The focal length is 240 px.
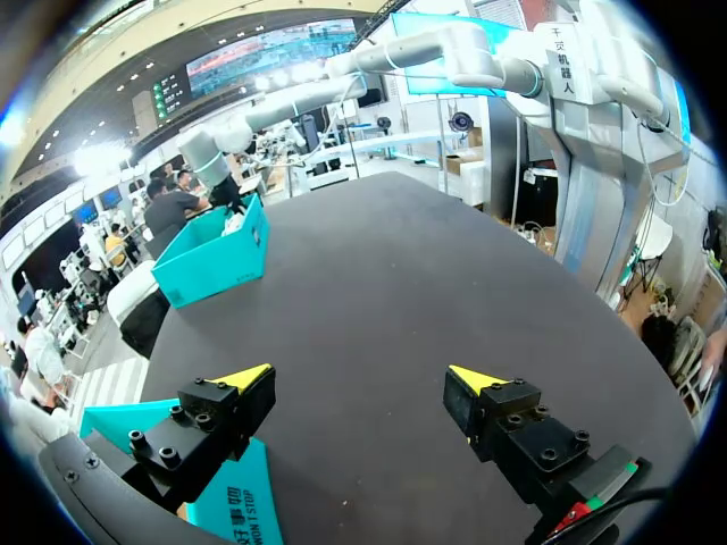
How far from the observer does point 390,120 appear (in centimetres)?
449.8

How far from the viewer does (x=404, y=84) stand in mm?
3629

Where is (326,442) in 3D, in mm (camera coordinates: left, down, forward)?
(43, 204, 246)

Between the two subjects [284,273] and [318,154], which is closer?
[284,273]

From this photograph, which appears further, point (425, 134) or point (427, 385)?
point (425, 134)

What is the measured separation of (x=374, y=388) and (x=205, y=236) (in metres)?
0.85

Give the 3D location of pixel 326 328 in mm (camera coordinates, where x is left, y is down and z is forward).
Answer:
(59, 86, 402)

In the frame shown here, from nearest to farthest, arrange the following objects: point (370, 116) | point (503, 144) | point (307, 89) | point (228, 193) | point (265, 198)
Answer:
1. point (307, 89)
2. point (228, 193)
3. point (503, 144)
4. point (265, 198)
5. point (370, 116)

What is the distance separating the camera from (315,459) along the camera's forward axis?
0.23 metres

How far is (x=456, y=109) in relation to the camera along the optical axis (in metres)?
2.88

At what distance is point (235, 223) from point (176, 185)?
3349 mm

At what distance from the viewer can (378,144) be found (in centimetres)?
219.8

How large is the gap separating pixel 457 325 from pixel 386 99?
6.02 metres

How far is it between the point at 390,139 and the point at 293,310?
97.93 inches

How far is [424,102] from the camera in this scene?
11.360 ft

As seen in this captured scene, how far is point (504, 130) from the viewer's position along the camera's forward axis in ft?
4.86

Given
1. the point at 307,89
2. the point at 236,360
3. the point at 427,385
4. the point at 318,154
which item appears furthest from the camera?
the point at 318,154

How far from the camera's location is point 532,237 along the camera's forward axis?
173.4cm

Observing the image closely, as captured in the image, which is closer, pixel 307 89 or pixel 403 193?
pixel 307 89

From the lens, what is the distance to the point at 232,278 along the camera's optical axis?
54.6cm

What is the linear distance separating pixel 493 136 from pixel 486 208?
2.305ft

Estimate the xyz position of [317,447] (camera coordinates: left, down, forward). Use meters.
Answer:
(0.054, 0.210, 0.241)

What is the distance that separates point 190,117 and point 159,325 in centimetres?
705.2
